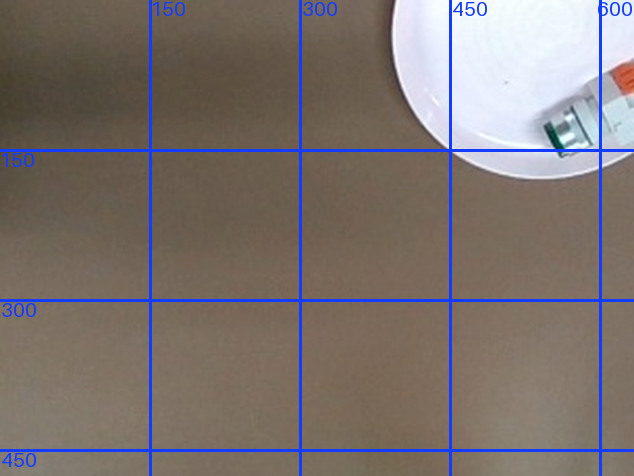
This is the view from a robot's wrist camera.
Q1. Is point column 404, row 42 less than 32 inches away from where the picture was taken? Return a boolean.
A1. true

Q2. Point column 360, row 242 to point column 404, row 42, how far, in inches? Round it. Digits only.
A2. 6

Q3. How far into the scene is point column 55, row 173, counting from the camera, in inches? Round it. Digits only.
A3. 21

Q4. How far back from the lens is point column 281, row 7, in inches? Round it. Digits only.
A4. 18

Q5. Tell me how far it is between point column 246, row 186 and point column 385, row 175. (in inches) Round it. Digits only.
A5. 4

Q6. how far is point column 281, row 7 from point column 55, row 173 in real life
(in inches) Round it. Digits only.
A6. 7

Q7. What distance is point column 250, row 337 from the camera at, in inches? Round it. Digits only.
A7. 23

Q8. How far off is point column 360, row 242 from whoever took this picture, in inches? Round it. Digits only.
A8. 21

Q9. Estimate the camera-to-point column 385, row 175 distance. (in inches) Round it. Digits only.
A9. 20

